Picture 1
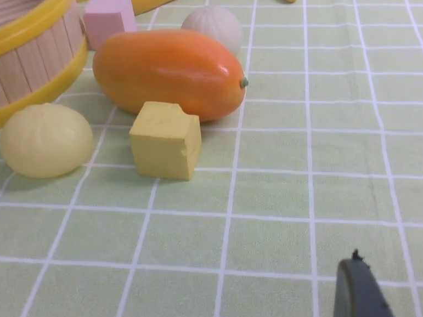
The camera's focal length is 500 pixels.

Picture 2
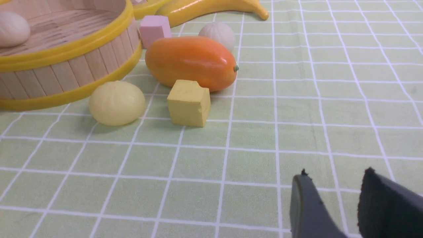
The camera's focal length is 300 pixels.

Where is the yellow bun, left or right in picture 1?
left

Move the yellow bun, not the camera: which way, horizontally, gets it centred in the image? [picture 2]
right

